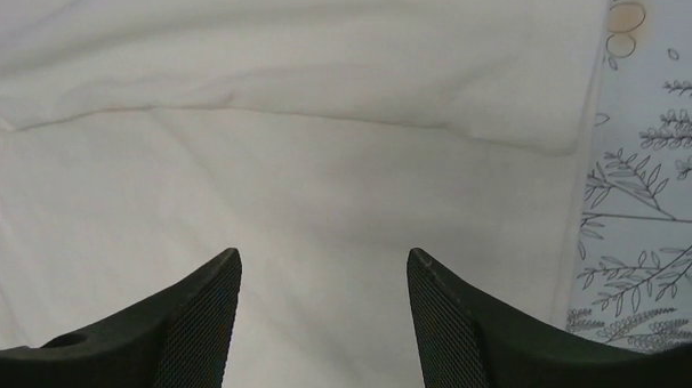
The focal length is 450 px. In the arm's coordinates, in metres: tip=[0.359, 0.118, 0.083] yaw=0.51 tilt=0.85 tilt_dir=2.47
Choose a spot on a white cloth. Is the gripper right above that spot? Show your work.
White cloth: at (399, 27)
Where the gripper would land: (384, 228)
Error right in the image ≈ 0.007 m
Error up in the image ≈ 0.090 m
Image right, in the arm's axes = (cos(yaw), sin(yaw)) = (cos(0.51), sin(0.51)) = (0.873, 0.488)
Image up, in the arm's axes = (-sin(yaw), cos(yaw)) = (-0.488, 0.873)
Move = error right × image right + error up × image up = 0.007 × (0.873, 0.488) + 0.090 × (-0.488, 0.873) = (-0.038, 0.082) m
Goal = tip + move = (0.359, 0.118) + (-0.038, 0.082) = (0.321, 0.200) m
Length of the move = √((-0.038)² + 0.082²) = 0.090 m
Lined up (within 0.02 m)? 0.090 ≥ 0.02, so no
